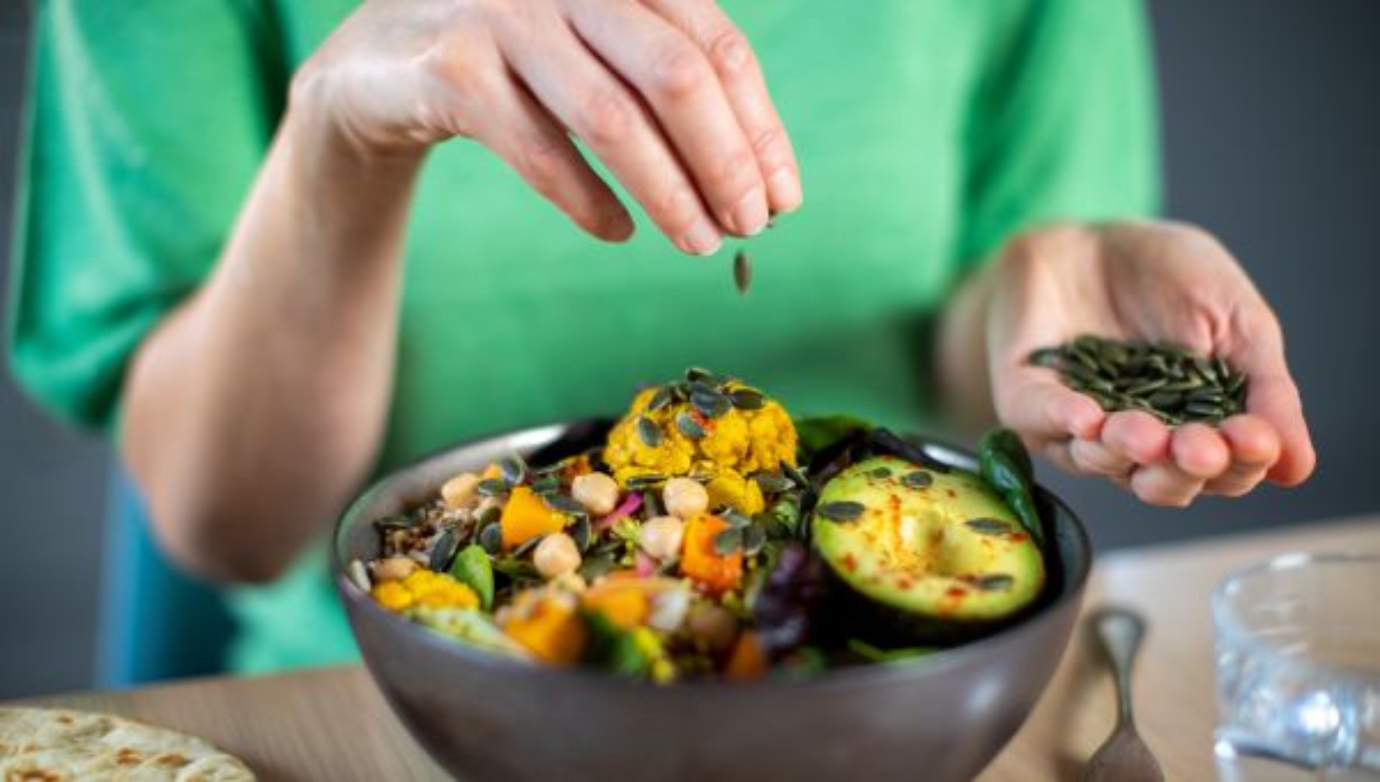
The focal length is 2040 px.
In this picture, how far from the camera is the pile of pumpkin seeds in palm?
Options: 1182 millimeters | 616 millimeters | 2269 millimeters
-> 616 millimeters
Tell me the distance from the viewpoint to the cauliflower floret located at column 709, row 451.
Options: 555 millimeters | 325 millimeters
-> 555 millimeters
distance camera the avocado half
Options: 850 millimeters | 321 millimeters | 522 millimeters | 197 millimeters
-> 522 millimeters
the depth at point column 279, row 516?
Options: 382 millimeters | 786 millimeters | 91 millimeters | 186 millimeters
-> 786 millimeters
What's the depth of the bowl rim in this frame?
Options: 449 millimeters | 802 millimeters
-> 449 millimeters
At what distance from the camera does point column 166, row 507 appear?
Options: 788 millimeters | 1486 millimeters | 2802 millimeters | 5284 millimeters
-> 788 millimeters
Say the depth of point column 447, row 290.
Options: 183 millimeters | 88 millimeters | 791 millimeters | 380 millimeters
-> 791 millimeters
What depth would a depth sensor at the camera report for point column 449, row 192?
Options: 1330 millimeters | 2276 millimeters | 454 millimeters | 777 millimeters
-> 777 millimeters
